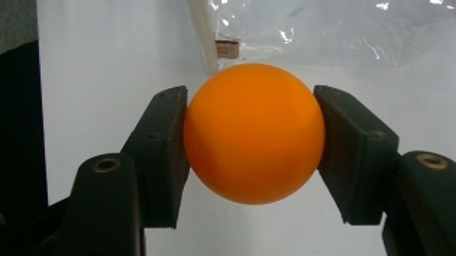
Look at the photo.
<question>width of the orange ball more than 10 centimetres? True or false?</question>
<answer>False.</answer>
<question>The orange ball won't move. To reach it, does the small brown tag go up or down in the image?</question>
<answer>Down.</answer>
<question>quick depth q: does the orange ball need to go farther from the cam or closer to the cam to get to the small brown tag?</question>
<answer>Farther.</answer>
